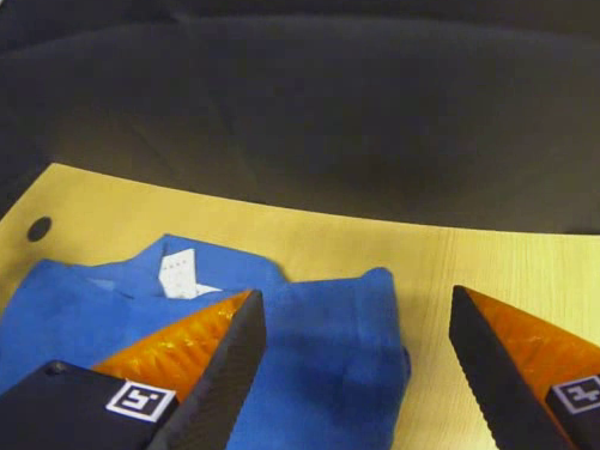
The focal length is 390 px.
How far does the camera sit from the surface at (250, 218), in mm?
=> About 430 mm.
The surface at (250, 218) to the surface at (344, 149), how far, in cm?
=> About 16.9 cm.
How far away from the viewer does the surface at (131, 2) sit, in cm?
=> About 22.7 cm.
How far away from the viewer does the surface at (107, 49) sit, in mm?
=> About 285 mm.
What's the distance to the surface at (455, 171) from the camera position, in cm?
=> About 28.2 cm.
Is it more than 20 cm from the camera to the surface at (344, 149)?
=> Yep.
